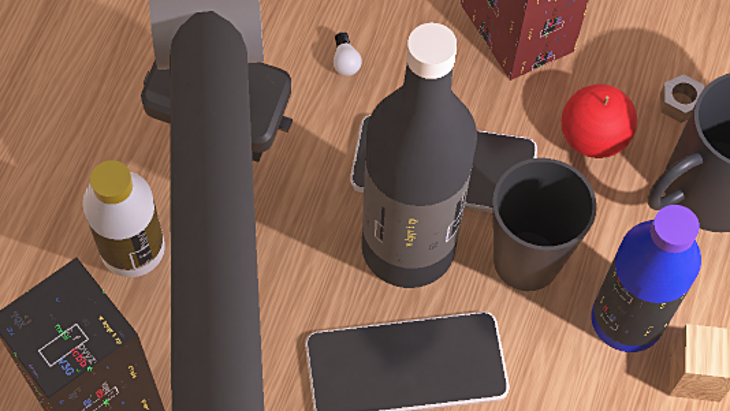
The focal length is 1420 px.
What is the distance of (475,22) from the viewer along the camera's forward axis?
123.7 cm

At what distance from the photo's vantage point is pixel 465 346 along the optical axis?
110.4 cm

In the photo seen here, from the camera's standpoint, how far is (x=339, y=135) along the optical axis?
1193 millimetres

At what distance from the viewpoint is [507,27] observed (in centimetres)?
117.2

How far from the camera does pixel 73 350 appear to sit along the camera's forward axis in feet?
2.877

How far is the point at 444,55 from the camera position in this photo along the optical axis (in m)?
0.876

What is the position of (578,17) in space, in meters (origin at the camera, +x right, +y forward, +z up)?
(0.174, 1.179, 0.154)

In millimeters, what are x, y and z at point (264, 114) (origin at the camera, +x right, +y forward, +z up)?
(-69, 968, 63)

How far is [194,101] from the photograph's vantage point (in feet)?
2.600

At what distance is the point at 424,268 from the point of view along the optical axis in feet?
3.612

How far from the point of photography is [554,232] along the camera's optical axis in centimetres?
113.5
